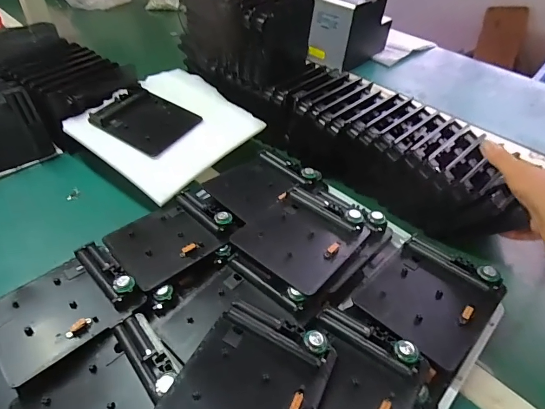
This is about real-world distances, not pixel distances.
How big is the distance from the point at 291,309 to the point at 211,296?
0.088m

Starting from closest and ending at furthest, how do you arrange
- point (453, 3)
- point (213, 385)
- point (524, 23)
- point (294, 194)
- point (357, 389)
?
point (213, 385) < point (357, 389) < point (294, 194) < point (524, 23) < point (453, 3)

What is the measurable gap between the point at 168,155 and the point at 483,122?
23.17 inches

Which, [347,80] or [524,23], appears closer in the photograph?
[347,80]

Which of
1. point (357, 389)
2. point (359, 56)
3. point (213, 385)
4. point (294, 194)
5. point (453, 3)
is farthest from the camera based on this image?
point (453, 3)

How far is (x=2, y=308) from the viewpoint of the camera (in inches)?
14.18

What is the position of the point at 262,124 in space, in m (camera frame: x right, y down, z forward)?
(-0.017, -0.128, 0.593)

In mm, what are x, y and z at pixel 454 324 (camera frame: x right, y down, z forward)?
(182, 121, 386)

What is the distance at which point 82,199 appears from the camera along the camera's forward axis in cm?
53.9

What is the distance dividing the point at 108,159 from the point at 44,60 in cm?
26.1

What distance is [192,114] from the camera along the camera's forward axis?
573mm

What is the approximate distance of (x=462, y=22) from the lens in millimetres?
2243

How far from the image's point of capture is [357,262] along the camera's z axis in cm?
43.0

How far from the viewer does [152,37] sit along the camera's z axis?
1160 millimetres

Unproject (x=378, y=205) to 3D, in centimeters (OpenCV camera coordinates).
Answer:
(15.7, 0.2, 56.5)

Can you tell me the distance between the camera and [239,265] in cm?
41.2

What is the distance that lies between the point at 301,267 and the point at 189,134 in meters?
0.280

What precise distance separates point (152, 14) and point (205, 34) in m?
0.595

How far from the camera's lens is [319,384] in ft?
1.073

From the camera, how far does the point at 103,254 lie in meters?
0.416

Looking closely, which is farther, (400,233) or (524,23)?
(524,23)

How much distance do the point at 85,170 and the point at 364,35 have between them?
65.0cm

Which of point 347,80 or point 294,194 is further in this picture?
point 347,80
